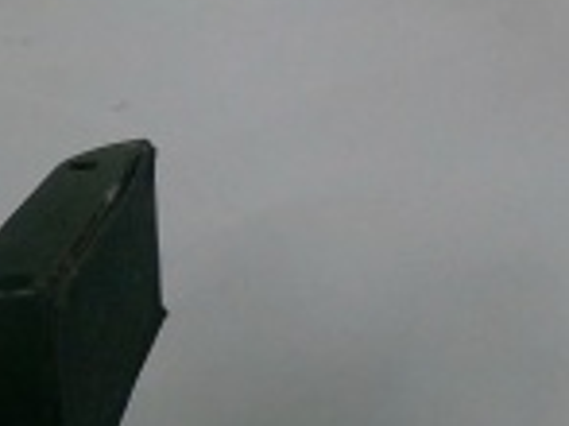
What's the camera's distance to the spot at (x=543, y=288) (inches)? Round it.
From where the picture was taken, the spot at (x=543, y=288) is about 6 inches away.
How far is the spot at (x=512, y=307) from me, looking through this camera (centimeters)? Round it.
From the lens, the spot at (x=512, y=307) is about 16 centimeters away.
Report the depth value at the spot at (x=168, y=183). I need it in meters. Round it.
The spot at (x=168, y=183) appears at a camera distance of 0.18 meters.
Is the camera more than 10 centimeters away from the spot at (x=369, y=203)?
Yes.
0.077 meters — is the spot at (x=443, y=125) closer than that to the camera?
No.
